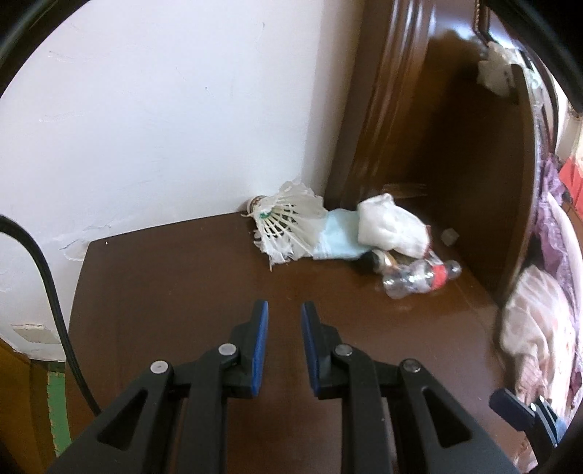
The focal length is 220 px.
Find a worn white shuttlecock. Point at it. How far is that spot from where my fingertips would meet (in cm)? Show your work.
Where the fingertips would meet: at (281, 306), depth ≈ 13.1 cm
Worn white shuttlecock: at (290, 219), depth ≈ 18.9 cm
Ahead = object depth - fingertip depth = 18.9 - 13.1 = 5.8 cm
Right of the fingertips ≈ 0.7 cm
Down from the fingertips ≈ -5.9 cm
Straight-line distance = √(ahead² + right² + down²) = √(5.8² + 0.7² + (-5.9)²) = 8.3 cm
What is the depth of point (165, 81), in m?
0.120
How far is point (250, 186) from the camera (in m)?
0.222
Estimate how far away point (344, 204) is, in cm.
23.3
